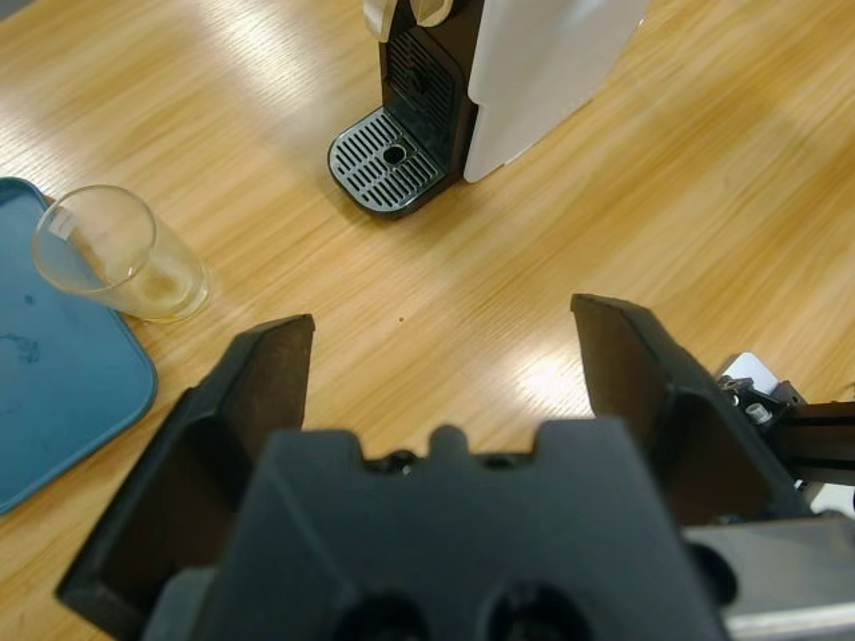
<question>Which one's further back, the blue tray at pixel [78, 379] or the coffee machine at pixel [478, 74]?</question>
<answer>the blue tray</answer>
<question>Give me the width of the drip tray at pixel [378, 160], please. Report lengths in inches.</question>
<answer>3.4 in</answer>
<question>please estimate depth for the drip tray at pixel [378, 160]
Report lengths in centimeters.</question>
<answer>33.1 cm</answer>
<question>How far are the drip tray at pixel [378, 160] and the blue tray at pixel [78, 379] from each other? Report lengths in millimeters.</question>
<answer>290 mm</answer>
